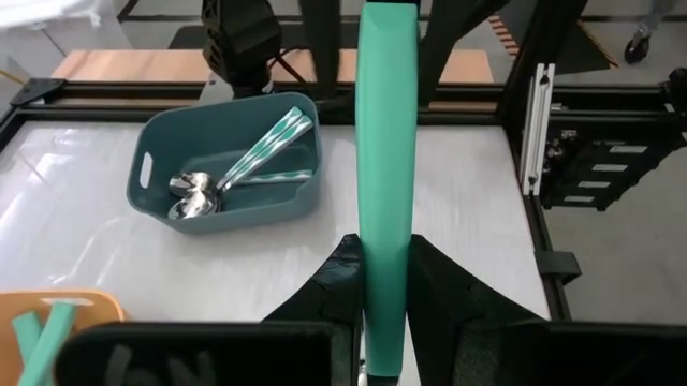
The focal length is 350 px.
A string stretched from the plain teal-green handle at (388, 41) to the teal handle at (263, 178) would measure 14 inches.
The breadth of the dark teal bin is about 8 inches.
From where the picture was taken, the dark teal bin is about 18 inches away.
